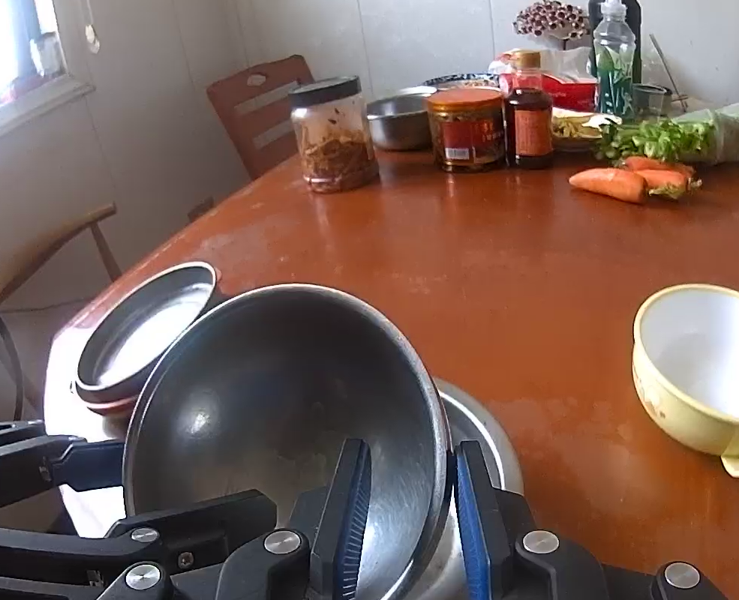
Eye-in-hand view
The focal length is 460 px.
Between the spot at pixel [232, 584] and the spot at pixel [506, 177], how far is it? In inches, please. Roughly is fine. About 21 inches
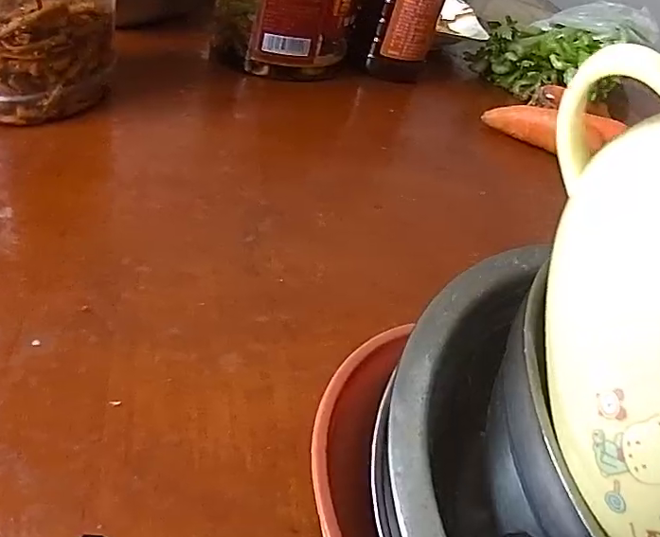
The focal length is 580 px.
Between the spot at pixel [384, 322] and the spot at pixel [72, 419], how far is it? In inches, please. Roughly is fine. About 5 inches
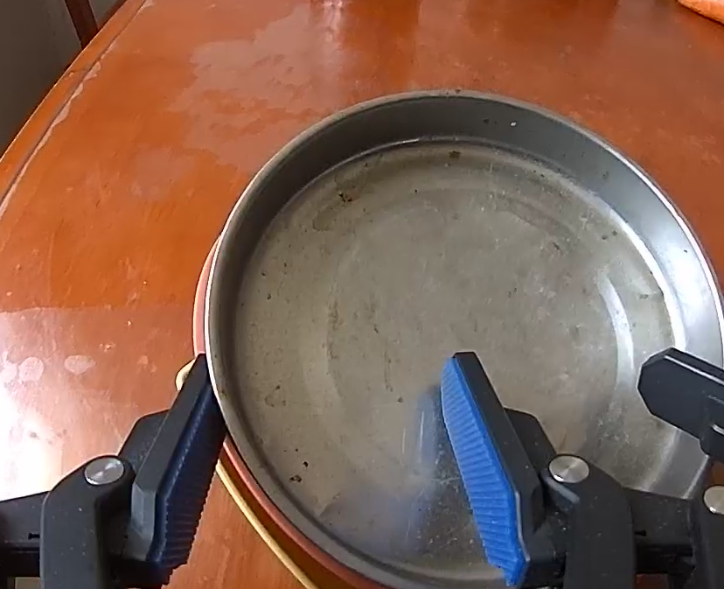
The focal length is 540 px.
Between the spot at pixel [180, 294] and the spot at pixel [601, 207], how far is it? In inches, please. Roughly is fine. About 6 inches
